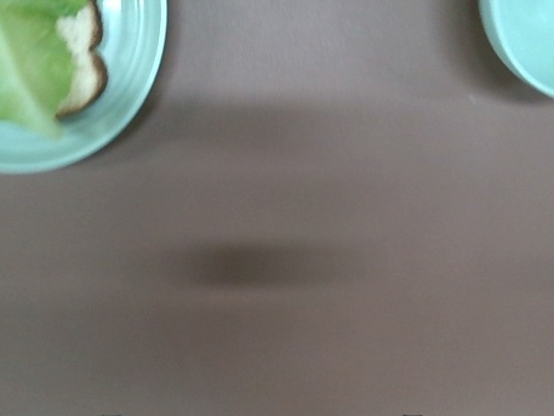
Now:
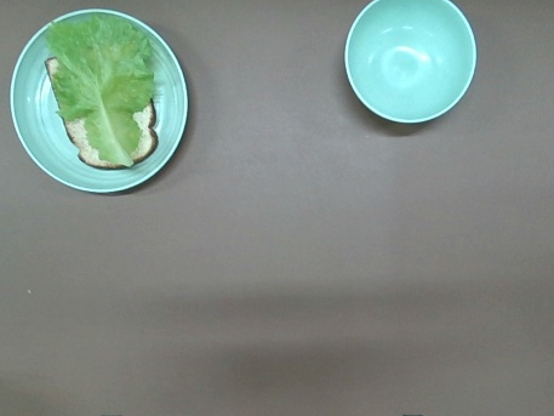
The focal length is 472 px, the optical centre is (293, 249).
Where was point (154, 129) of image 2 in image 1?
[100, 52]
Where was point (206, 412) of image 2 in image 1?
out of view
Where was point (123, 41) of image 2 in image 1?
out of view
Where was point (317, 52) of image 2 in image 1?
out of view
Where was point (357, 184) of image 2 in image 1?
[442, 174]
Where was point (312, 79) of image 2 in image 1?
out of view
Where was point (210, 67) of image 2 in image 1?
out of view
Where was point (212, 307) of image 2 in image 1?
[202, 343]
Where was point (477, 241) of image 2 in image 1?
out of view
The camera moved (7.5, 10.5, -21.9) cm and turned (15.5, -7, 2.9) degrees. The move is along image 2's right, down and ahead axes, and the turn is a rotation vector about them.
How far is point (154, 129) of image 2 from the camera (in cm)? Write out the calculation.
In image 1: (100, 52)
Lens distortion: small
Without the rotation = (100, 52) rotated by (-15.5, 7, -2.9) degrees = (169, 202)
Disparity in y = 202 - 129 = 73 px
Pixels from centre = 202 - 249 = -47 px
Depth = (focal length * move down - pixels from centre * move ahead) / disparity = (472 * 10.5 - (-47) * (-21.9)) / 73 = (4956 - 1029.3) / 73 = 3926.7 / 73 = 53.8 cm
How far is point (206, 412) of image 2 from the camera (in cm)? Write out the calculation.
In image 1: out of view, so can't triangulate
Estimated depth ~ 57.6 cm
